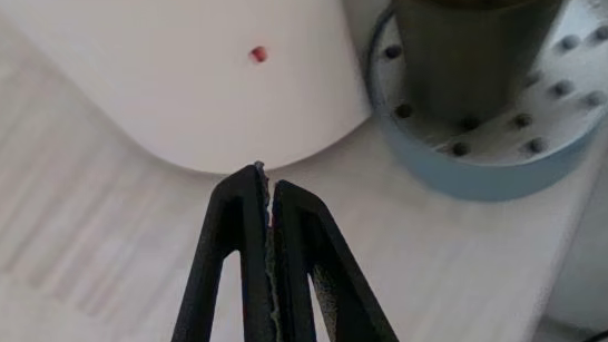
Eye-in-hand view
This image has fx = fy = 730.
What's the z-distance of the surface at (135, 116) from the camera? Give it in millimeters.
It's 358 millimeters away.
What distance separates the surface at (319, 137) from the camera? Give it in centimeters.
Approximately 39.8 centimeters.
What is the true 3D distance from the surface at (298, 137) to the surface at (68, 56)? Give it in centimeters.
My estimate is 13.1 centimeters.
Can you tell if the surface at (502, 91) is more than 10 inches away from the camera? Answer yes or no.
Yes
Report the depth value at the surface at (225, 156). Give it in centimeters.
Estimated at 39.4 centimeters.
